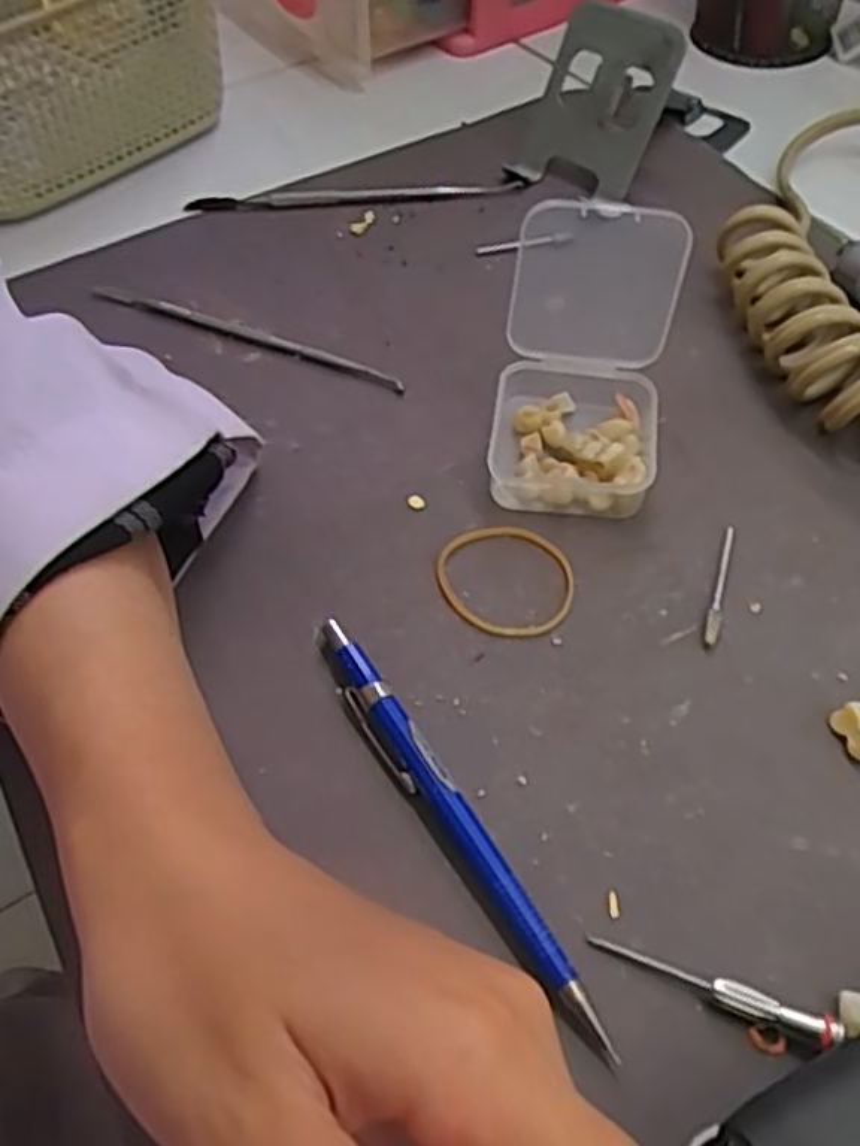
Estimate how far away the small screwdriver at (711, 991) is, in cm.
22.0
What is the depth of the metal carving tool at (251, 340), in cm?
37.2
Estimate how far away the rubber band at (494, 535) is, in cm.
29.6
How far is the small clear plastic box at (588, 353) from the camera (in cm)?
30.5
